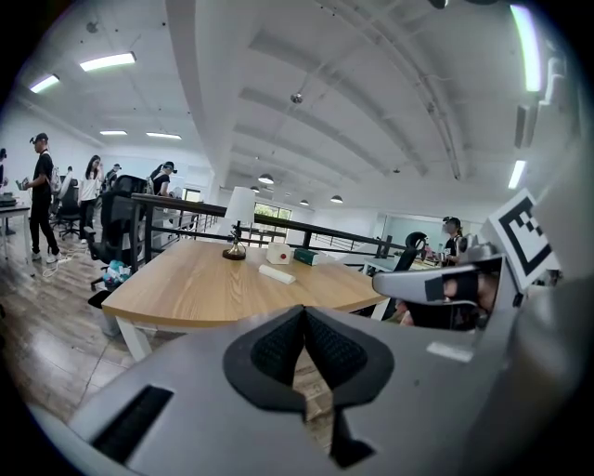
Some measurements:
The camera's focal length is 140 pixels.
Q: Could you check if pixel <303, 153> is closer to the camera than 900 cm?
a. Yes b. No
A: a. Yes
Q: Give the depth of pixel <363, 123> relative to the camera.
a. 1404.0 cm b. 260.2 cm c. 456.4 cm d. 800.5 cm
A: b. 260.2 cm
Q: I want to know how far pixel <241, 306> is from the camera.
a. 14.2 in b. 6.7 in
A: a. 14.2 in
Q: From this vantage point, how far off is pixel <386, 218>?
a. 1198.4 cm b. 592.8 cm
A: b. 592.8 cm
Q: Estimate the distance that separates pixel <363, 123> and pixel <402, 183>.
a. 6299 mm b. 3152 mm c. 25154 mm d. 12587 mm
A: b. 3152 mm
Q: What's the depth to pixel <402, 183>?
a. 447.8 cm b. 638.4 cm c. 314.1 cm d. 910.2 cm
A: a. 447.8 cm
